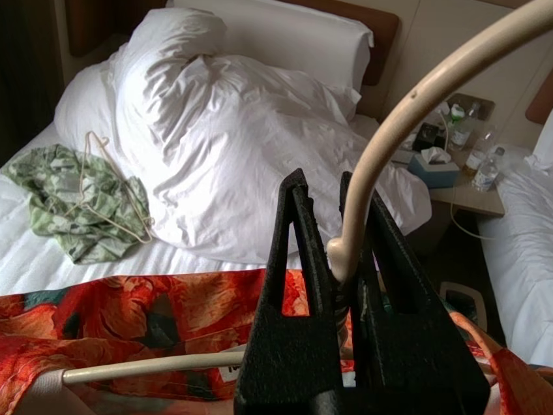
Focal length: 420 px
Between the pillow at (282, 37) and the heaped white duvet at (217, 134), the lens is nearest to the heaped white duvet.
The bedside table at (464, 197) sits 162.1 centimetres from the camera.
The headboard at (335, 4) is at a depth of 150.1 centimetres.
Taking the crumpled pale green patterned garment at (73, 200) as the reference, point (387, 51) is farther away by 43.8 centimetres.
